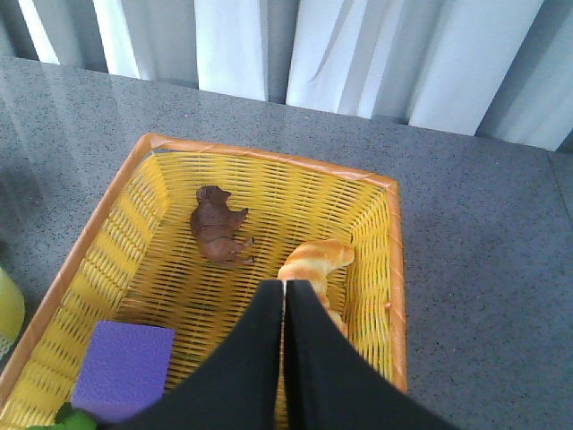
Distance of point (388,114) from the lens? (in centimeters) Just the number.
65.6
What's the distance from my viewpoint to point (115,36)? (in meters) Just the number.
0.599
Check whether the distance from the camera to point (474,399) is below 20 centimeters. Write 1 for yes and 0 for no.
0
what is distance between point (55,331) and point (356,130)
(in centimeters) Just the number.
44.8
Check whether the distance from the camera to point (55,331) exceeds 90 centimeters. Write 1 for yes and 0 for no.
0
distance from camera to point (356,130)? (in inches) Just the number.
24.7
